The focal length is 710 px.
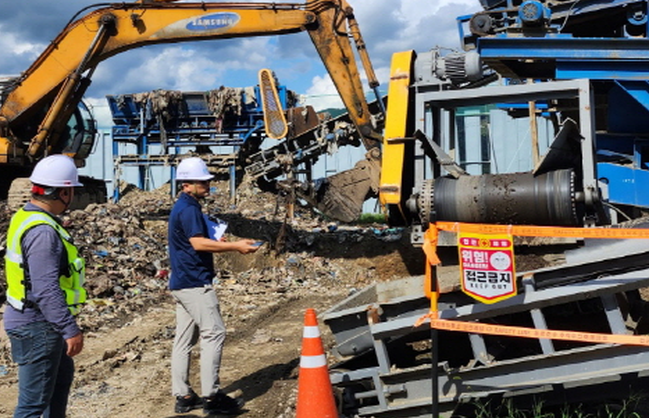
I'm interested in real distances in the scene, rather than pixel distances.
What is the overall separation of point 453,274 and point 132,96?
551 inches

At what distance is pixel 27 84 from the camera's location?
1038 cm

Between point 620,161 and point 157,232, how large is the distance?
7316 millimetres

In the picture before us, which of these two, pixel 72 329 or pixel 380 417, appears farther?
pixel 380 417

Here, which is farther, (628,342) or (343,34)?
(343,34)

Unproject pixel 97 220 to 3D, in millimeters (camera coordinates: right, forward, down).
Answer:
(-3586, 11195, 176)

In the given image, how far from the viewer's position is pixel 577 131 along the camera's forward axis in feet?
15.2

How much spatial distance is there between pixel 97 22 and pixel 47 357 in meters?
7.53

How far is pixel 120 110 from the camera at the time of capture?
56.8 feet

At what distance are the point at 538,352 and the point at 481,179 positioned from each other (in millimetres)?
1161

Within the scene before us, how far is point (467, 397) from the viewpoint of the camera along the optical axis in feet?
13.0

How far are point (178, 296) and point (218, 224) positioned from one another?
21.4 inches

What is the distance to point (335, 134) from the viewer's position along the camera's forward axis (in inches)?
514

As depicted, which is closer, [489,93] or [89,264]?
[489,93]

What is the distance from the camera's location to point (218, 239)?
462 cm

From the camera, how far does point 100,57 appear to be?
10209 mm

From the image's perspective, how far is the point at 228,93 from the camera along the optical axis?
16.7 metres

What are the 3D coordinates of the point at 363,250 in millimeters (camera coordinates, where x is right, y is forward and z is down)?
(581, 10747, 626)

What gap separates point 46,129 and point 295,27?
3.99 m

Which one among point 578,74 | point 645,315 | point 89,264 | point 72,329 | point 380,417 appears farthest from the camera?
point 89,264

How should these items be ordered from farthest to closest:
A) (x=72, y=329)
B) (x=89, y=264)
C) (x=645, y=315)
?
1. (x=89, y=264)
2. (x=645, y=315)
3. (x=72, y=329)

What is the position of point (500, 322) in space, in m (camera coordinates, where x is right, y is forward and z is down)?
(1.06, 4.32, 0.68)

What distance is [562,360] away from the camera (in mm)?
3765
